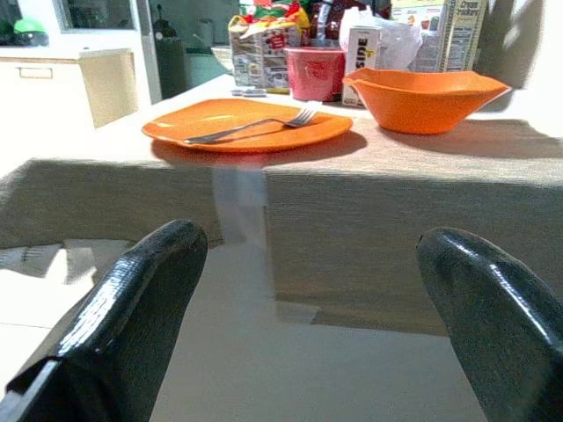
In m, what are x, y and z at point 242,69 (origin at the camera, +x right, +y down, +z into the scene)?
(-0.087, -0.285, 0.713)

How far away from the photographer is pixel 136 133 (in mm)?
427

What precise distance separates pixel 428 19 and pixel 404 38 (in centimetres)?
5.5

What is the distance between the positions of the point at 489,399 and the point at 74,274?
1.409 ft

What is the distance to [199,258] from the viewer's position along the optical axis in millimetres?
97

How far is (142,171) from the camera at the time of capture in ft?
1.08

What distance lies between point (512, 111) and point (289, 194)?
41.5 centimetres

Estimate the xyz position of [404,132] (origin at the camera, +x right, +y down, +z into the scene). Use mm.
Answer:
(144, -95, 430)

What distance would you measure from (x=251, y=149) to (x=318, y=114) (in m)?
0.16

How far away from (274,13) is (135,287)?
0.80 m

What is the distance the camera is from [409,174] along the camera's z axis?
30.0 cm

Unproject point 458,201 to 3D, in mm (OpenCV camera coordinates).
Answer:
(146, -7, 298)

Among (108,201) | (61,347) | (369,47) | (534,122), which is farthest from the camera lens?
(369,47)

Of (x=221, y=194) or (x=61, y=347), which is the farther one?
(x=221, y=194)

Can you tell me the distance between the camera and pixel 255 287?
393mm

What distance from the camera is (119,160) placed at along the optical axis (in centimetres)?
33.5

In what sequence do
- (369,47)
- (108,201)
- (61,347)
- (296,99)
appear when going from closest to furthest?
(61,347)
(108,201)
(369,47)
(296,99)

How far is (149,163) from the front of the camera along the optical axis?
33.0 centimetres

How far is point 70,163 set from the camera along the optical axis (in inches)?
13.19

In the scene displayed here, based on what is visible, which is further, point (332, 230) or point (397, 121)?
point (397, 121)

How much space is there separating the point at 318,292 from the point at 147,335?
316 mm

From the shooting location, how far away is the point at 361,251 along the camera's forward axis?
0.34 m
